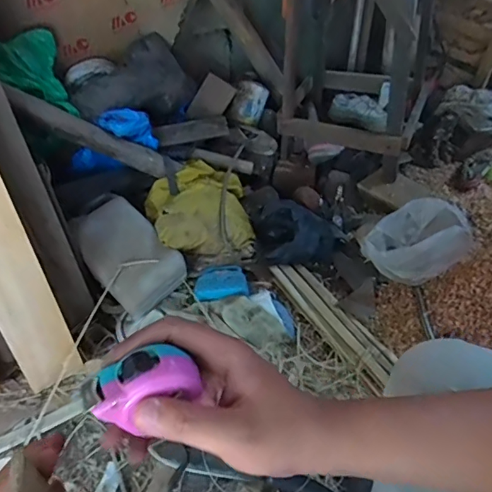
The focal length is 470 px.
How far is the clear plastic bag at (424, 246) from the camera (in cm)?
112.3
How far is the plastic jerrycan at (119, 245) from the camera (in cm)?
112.8
